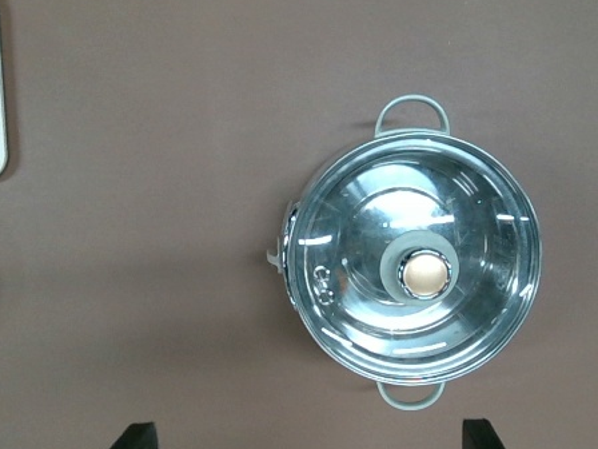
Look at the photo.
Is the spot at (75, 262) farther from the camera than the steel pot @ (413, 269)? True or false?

true

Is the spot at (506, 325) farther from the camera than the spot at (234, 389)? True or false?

false

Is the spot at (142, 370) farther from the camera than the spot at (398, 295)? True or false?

true

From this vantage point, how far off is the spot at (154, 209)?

24.5 in

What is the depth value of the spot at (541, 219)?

23.5 in

